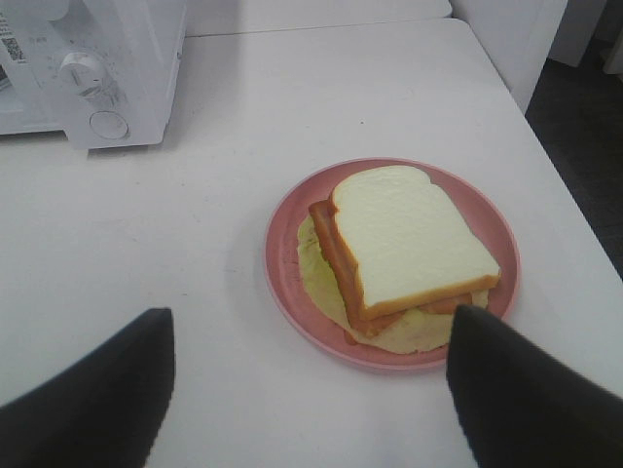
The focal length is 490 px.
> left or right for the round pink plate at (x=291, y=229)
left
> depth of the sandwich at (x=403, y=244)
approximately 37.6 centimeters
> Still short of the round pink plate at (x=291, y=229) after the jaws advance 50 centimeters straight ahead?
nope
> From the wrist camera view, is the sandwich at (x=403, y=244) on the gripper's left side?
nope
